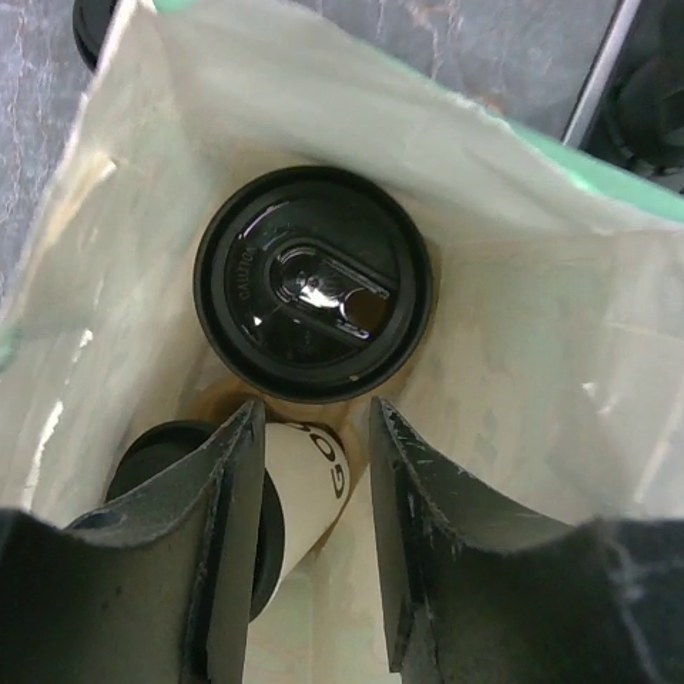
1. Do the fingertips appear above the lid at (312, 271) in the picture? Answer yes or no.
no
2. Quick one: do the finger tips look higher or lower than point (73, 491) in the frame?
higher
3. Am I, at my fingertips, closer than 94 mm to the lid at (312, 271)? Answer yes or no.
yes
